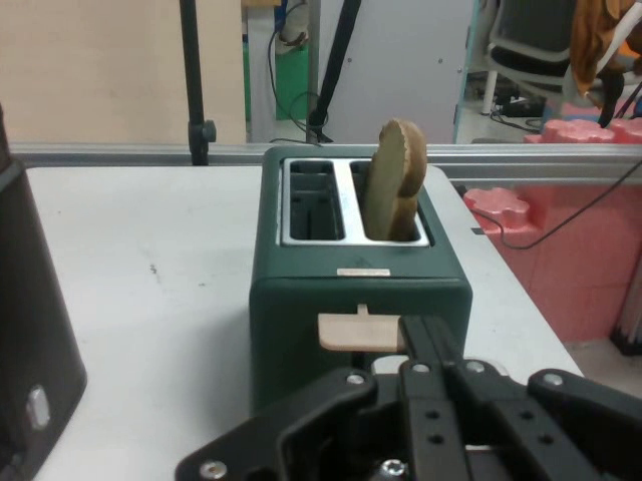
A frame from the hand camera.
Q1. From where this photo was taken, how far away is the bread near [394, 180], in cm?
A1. Estimated at 41.2 centimeters.

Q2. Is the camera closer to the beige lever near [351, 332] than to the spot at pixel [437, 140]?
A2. Yes

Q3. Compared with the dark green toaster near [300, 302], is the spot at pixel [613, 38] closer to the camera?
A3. No

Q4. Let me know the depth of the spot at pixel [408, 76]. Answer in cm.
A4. I'd say 123.8 centimeters.

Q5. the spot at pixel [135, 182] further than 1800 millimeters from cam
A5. No

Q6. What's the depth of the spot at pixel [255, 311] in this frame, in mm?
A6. 342 millimeters from the camera.

